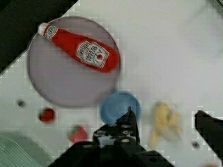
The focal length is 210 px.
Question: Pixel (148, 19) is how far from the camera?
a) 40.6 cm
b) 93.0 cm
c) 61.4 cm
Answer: c

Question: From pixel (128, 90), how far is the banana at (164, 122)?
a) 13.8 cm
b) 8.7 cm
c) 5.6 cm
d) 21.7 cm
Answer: a

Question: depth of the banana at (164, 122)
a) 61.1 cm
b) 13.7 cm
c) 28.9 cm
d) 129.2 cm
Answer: a

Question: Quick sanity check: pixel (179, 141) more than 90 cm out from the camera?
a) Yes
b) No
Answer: b

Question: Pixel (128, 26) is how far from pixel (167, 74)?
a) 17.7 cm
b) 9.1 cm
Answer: a

